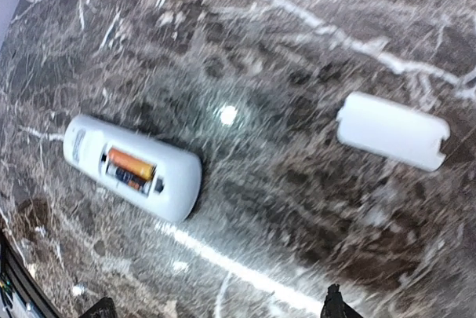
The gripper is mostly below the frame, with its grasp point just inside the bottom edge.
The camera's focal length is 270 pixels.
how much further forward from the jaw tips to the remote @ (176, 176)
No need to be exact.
8 cm.

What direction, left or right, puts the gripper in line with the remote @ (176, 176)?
Left.

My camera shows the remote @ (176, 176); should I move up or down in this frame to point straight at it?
Up.

